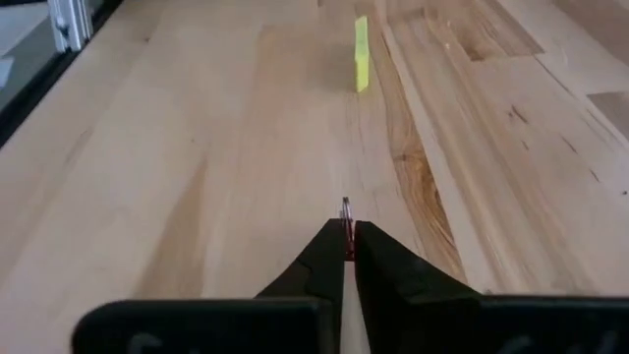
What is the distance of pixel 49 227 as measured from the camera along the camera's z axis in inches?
5.50

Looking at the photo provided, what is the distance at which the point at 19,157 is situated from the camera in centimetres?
17.1

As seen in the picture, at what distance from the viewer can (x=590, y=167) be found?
13.3cm

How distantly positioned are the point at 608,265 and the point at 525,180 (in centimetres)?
4.0

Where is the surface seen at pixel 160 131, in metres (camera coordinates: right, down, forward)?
(-0.087, -0.026, 0.174)

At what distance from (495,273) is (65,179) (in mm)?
196

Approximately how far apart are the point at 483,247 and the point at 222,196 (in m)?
0.107

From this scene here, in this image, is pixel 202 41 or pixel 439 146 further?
pixel 202 41

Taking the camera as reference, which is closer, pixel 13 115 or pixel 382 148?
pixel 382 148

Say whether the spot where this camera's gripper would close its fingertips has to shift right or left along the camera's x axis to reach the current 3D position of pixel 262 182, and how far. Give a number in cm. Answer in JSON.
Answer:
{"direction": "left", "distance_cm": 3.6}

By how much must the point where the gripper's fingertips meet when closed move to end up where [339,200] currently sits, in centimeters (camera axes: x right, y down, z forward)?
(-0.2, -0.9, 2.5)

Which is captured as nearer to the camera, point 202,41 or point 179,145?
point 179,145

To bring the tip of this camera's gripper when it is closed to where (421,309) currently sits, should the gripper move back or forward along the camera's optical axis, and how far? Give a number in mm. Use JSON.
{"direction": "back", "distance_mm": 57}

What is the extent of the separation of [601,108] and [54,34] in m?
0.363

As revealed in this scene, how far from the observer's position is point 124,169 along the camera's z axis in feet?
0.519

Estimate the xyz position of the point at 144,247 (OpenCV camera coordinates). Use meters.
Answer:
(-0.071, 0.028, 0.129)

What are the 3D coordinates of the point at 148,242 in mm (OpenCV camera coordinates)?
(-70, 26, 130)

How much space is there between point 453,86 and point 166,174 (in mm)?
156

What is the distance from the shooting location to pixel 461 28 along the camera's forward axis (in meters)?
0.212

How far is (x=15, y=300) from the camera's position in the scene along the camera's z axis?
120mm

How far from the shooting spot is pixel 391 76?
18.5cm

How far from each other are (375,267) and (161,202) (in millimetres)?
109

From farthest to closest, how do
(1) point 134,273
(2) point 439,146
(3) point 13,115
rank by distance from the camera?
(3) point 13,115, (2) point 439,146, (1) point 134,273

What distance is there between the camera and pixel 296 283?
0.207 ft

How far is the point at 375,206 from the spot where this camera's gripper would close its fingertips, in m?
0.026

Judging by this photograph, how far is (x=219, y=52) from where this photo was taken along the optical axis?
0.221 metres

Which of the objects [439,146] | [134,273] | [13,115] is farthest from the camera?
[13,115]
